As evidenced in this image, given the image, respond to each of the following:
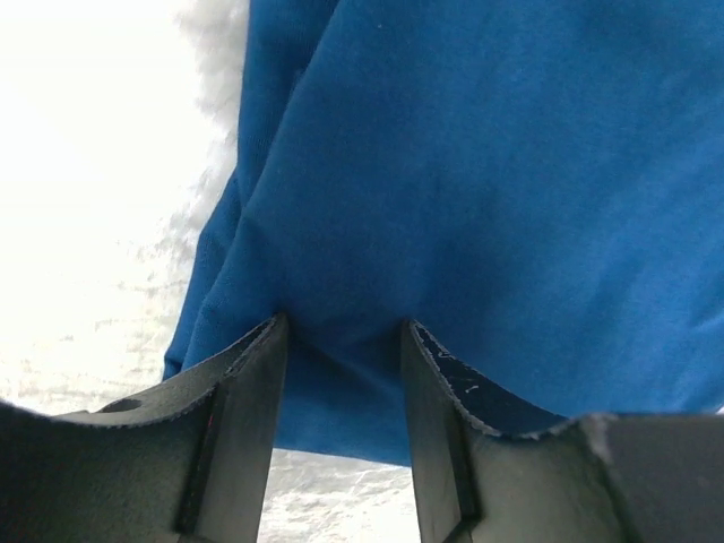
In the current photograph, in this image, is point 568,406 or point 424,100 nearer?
point 424,100

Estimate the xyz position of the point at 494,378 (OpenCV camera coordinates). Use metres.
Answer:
(0.056, 0.044, 0.185)

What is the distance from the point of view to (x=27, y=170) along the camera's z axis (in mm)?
122

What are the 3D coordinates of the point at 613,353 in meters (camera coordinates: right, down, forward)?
(0.110, 0.034, 0.191)

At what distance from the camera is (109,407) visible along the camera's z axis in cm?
7.5

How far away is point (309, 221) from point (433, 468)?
80 mm

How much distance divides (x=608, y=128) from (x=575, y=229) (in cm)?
3.5

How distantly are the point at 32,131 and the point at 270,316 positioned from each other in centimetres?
8.3

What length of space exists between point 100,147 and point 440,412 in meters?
0.115

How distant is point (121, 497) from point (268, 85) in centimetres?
10.2

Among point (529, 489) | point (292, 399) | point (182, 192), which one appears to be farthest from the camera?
point (292, 399)

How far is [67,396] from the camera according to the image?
163mm

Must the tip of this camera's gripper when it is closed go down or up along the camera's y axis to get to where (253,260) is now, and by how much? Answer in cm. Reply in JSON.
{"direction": "up", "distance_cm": 2.2}

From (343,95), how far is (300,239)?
0.144 ft

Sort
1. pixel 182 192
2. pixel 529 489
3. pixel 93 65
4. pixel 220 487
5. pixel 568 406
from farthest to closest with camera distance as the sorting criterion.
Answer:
pixel 568 406 > pixel 182 192 > pixel 93 65 > pixel 220 487 > pixel 529 489

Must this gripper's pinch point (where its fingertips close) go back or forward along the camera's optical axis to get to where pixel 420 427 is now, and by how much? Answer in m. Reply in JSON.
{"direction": "back", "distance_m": 0.046}

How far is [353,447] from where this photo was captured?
17.7 cm

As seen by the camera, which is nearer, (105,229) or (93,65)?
(93,65)

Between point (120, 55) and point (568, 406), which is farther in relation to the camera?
point (568, 406)

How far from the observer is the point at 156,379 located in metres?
0.167

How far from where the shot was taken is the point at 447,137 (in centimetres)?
13.4

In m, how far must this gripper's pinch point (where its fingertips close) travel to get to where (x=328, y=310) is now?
0.007

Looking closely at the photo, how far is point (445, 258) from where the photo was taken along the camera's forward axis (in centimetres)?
15.4

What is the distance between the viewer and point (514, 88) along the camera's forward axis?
5.14 inches

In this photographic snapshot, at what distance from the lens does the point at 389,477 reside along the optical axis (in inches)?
9.11

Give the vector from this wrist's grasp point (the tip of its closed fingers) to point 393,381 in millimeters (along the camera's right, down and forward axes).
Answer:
(18, 23, 18)

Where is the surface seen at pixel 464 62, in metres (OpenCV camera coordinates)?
(0.029, -0.059, 0.123)
